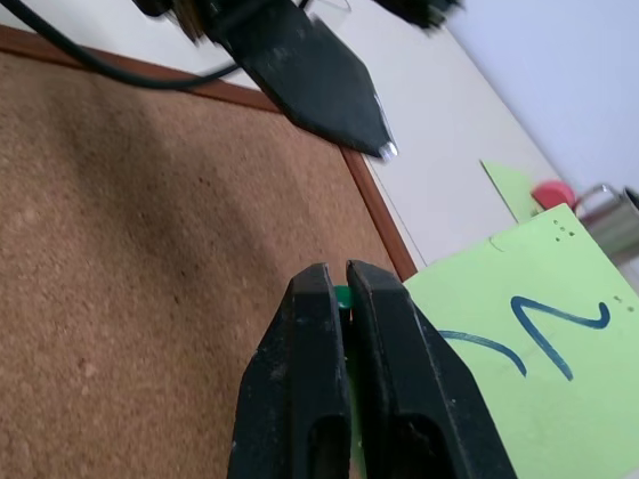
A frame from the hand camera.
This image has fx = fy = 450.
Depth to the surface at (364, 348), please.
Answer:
The camera is 3.0 inches from the surface at (364, 348).
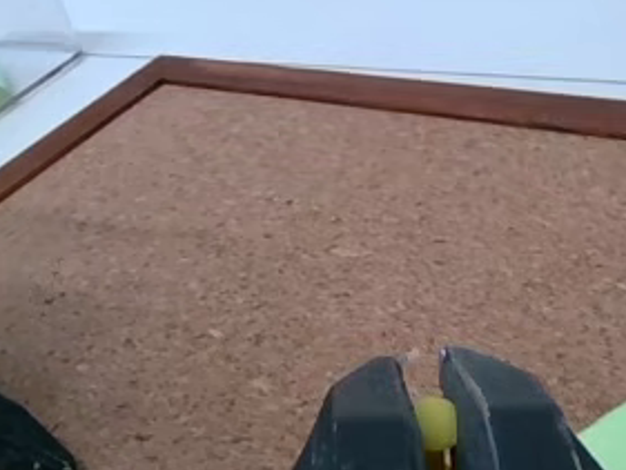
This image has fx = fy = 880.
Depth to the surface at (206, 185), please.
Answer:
The camera is 11.4 inches from the surface at (206, 185).
